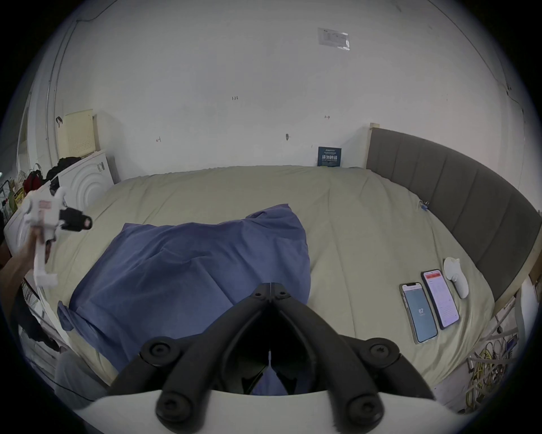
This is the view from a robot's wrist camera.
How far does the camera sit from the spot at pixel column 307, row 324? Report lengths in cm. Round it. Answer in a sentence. From the viewpoint of this photo, the spot at pixel column 307, row 324 is 6 cm away.
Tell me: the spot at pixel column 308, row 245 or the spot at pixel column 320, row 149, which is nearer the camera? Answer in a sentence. Of the spot at pixel column 308, row 245 and the spot at pixel column 320, row 149, the lower depth value goes to the spot at pixel column 308, row 245.
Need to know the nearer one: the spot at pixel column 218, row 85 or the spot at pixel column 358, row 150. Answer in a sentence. Checking the spot at pixel column 218, row 85 against the spot at pixel column 358, row 150, the one with less depth is the spot at pixel column 218, row 85.
